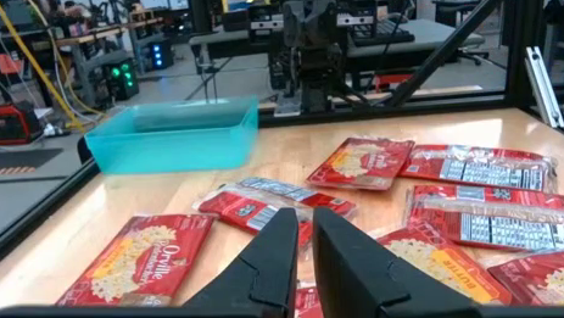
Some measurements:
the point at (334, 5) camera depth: 53.2 cm.
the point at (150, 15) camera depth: 486.0 cm.
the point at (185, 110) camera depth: 70.8 cm.
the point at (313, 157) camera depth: 60.4 cm.
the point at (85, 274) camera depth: 37.2 cm.
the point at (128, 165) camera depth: 60.7 cm.
